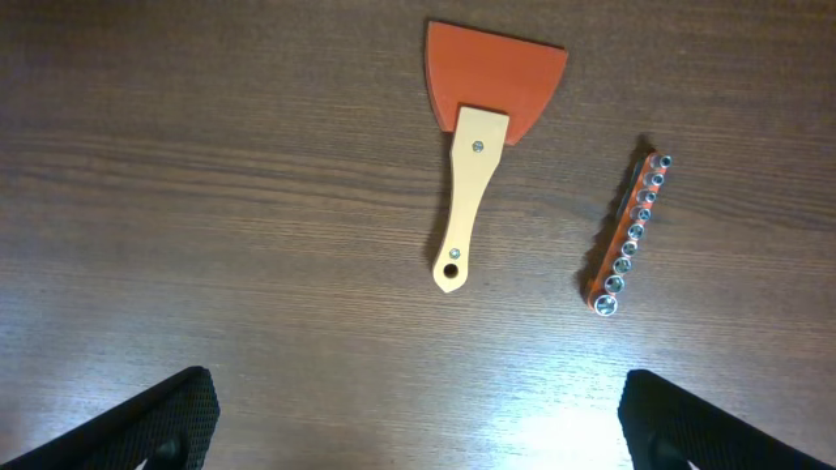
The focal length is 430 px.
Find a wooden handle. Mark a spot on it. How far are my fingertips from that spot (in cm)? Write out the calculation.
Where the fingertips would meet: at (413, 389), depth: about 9.5 cm
Wooden handle: at (480, 125), depth: about 28.9 cm
Forward = object depth - fingertip depth = 28.9 - 9.5 = 19.4 cm
Right of the fingertips: about 4.5 cm
Down from the fingertips: about -10.8 cm
Total distance = sqrt(forward^2 + right^2 + down^2) = sqrt(19.4^2 + 4.5^2 + (-10.8)^2) = 22.7 cm
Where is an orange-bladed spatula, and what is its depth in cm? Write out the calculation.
Position in the image: (494, 72)
Edge pixels: (443, 289), (498, 36)
Apparent span = sqrt((498 - 443)^2 + (289 - 36)^2) = 259 px
True span: about 18.1 cm
Distance = focal length * true span / apparent span = 430 * 18.1 / 259 = 30.1 cm
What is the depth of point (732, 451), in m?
0.06
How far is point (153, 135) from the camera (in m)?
0.31
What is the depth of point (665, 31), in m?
0.30
